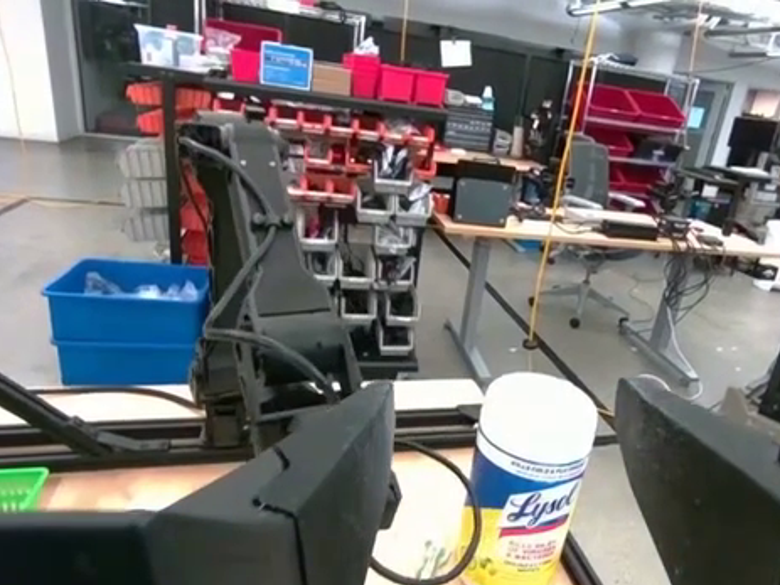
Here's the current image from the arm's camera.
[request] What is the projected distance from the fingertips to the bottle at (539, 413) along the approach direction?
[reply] 32.6 cm
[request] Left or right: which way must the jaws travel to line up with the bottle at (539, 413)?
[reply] right
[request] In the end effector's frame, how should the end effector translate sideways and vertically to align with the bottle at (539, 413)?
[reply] 6.8 cm to the right, then 20.3 cm down
